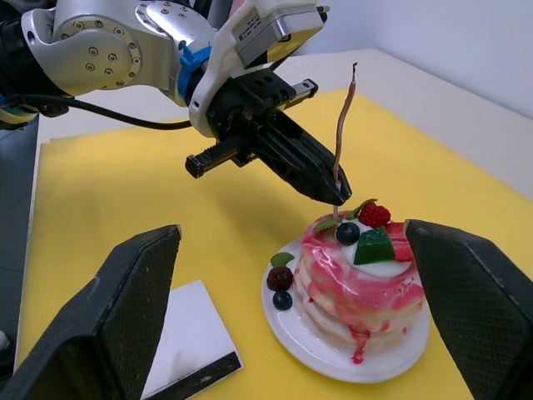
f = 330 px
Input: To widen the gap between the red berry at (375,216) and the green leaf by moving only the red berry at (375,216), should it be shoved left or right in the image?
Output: right
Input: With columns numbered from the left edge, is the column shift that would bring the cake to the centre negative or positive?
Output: negative
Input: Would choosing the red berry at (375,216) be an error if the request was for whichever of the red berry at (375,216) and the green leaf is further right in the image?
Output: no
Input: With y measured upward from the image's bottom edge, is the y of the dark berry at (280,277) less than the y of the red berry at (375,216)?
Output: yes
